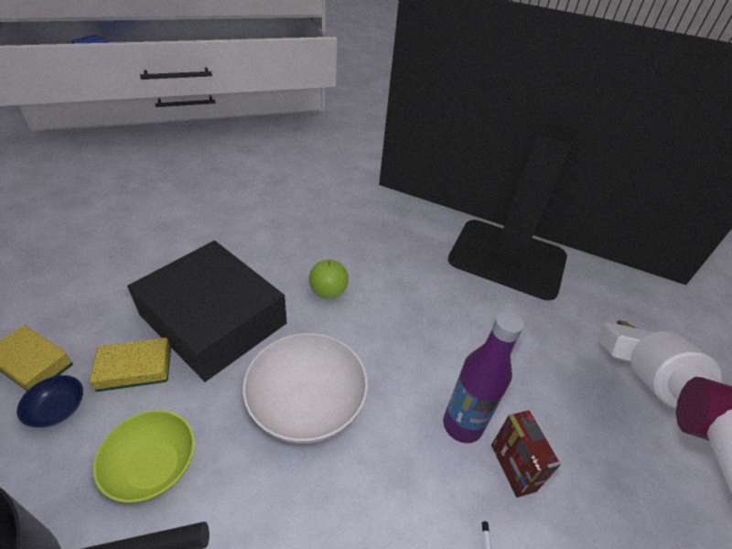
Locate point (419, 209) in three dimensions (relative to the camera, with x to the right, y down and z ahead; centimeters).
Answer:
(12.3, -15.0, 103.3)

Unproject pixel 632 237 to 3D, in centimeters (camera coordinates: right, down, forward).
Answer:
(46.3, -6.4, 78.4)

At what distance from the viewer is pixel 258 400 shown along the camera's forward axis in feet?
2.08

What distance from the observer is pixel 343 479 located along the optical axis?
0.59m

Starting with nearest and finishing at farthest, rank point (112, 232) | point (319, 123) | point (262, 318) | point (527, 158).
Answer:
point (262, 318) < point (527, 158) < point (112, 232) < point (319, 123)

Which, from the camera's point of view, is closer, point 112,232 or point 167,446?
point 167,446

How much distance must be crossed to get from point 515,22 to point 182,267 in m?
0.64

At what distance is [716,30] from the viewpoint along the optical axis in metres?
2.07

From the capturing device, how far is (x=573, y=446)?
25.33 inches

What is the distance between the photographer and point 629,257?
808 millimetres

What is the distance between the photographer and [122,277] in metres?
0.81

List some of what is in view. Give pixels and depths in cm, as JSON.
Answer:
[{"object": "bowl", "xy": [144, 456], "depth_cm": 58.7}, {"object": "box", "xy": [524, 454], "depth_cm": 55.1}, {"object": "sponge", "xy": [31, 358], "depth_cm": 64.7}]

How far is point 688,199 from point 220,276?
2.468 feet

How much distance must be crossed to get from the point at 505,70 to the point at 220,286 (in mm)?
565

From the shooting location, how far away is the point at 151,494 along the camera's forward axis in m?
0.55

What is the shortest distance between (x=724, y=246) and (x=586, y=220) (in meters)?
0.46

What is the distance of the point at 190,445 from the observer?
57.8 centimetres

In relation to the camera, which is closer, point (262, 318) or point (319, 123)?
point (262, 318)
